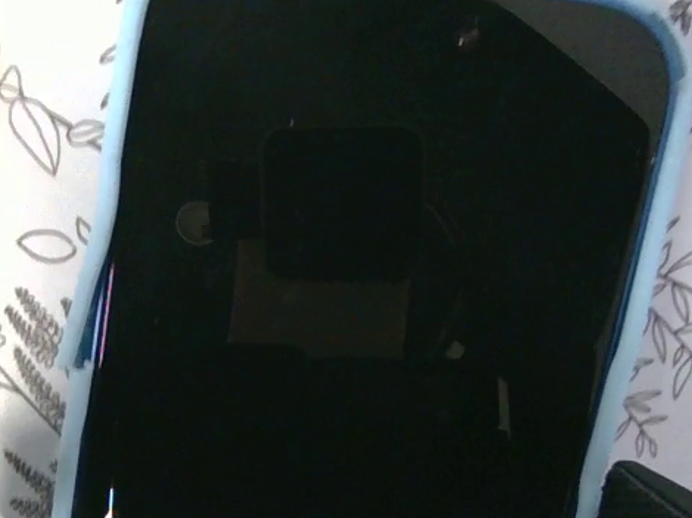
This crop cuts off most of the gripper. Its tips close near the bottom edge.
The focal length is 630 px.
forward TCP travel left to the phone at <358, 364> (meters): 0.01
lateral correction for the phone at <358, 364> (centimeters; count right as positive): 1
